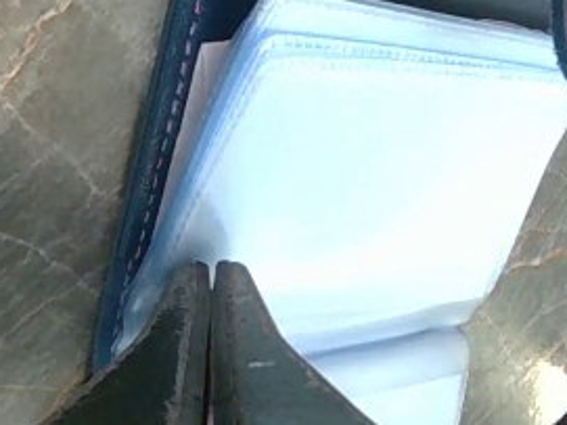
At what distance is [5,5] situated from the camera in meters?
0.11

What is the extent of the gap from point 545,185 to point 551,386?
8.7 cm

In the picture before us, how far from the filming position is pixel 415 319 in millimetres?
195

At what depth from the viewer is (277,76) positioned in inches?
5.15

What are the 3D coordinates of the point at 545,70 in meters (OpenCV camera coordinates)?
(0.049, -0.027, 0.174)

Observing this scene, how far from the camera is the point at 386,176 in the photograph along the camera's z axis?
16.1cm

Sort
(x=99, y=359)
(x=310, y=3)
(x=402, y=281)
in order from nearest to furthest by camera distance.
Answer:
1. (x=310, y=3)
2. (x=99, y=359)
3. (x=402, y=281)

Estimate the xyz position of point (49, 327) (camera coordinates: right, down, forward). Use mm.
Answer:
(-37, 18, 140)

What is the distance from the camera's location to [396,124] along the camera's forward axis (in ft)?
0.51

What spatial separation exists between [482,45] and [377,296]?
0.05m

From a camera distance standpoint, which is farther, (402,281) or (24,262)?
(402,281)

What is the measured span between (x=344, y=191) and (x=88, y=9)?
57mm

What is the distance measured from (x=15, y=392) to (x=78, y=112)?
4.7 cm

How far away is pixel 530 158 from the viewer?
0.618 feet

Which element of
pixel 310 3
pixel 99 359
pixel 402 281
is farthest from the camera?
pixel 402 281

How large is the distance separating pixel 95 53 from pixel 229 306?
3.9cm

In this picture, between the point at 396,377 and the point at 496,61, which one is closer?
the point at 496,61

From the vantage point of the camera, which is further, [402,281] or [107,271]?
[402,281]

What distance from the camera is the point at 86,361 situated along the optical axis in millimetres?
148

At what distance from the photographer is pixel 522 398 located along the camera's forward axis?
0.908ft

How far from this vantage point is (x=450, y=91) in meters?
0.16

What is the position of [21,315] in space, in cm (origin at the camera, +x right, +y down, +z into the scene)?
(-4.0, 1.5, 13.5)
